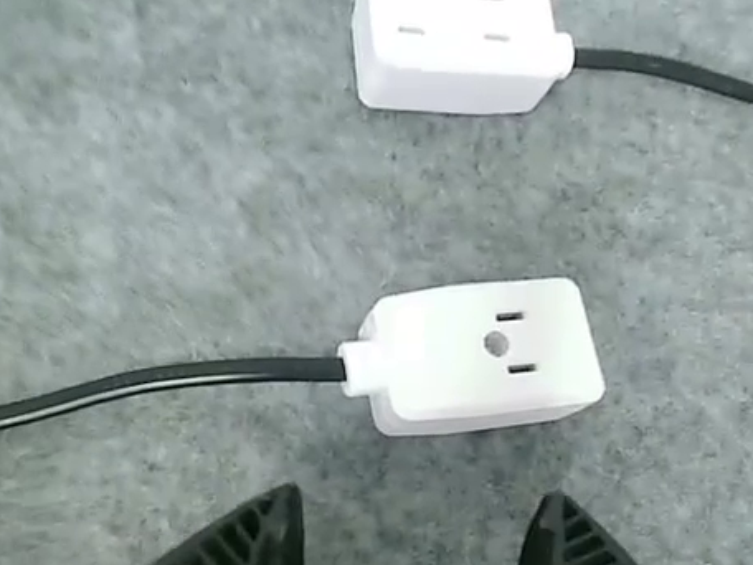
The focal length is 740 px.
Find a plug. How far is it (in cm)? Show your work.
Location: (479, 356)
Edges: (347, 372), (591, 342)
Apparent size = √((591 − 347)² + (372 − 342)²) = 246 px
Real size ≈ 5.6 cm
Depth = focal length × real size ÷ apparent size = 740 × 5.6 ÷ 246 = 16.8 cm
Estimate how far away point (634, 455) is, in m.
0.184
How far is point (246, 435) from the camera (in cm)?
16.5
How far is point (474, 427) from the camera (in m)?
0.167
